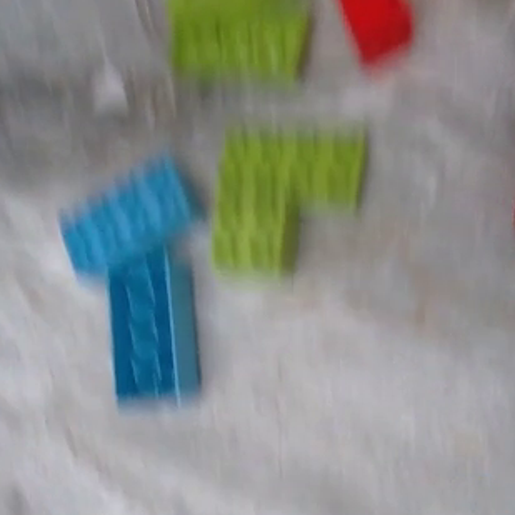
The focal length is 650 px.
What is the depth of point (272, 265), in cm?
26.5
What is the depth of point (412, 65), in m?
0.27
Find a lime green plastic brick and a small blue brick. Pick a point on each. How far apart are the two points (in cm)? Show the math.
Lime green plastic brick: at (262, 47), depth ≈ 28.6 cm
Small blue brick: at (147, 205), depth ≈ 29.0 cm
Difference across the image ≈ 8.6 cm
Depth difference = 29.0 - 28.6 = 0.4 cm
Distance = √(difference across the image² + depth difference²) = √(8.6² + 0.4²) = 8.6 cm
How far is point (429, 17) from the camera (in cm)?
27.0
